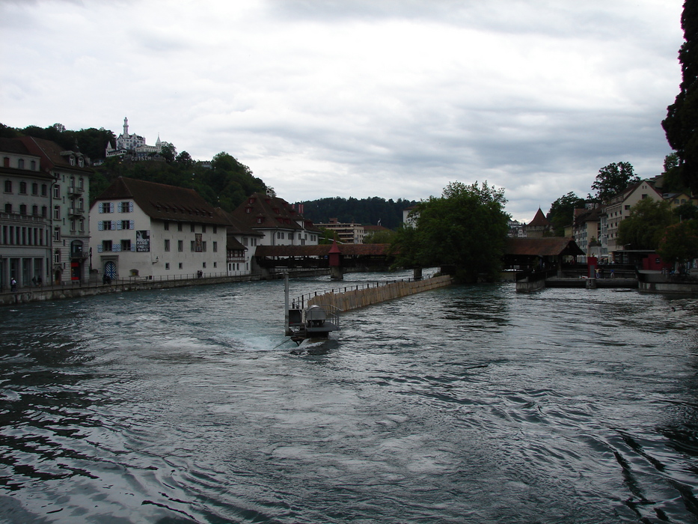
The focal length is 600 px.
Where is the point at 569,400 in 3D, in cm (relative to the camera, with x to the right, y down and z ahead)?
(464, 292, 1255)

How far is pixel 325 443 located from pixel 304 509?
2319 millimetres

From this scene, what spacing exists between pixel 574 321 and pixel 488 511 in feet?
68.7

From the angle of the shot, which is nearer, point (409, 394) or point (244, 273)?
point (409, 394)

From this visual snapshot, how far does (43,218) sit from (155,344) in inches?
1296

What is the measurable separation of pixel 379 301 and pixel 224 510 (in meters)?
29.9

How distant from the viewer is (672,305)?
112 feet

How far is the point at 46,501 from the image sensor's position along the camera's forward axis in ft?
26.1

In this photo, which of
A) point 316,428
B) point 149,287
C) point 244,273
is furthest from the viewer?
point 244,273

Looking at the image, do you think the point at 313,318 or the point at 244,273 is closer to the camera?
the point at 313,318

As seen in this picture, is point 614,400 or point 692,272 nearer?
point 614,400

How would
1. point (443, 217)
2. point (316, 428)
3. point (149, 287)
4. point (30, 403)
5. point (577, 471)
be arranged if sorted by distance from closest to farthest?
point (577, 471), point (316, 428), point (30, 403), point (149, 287), point (443, 217)

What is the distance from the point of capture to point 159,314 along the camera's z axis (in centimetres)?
3061

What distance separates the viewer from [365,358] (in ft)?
57.9

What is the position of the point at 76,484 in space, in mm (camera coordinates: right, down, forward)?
(-3868, 3161, 8484)

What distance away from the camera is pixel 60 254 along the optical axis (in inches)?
2002

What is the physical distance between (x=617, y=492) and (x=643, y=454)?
1.69 m

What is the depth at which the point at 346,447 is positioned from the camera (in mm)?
9766

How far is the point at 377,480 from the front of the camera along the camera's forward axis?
8492 mm

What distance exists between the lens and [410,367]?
16.1 m

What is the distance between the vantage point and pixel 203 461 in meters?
9.27

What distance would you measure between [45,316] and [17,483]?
76.0ft

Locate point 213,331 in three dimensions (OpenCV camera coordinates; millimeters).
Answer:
(-5430, 2775, 23953)
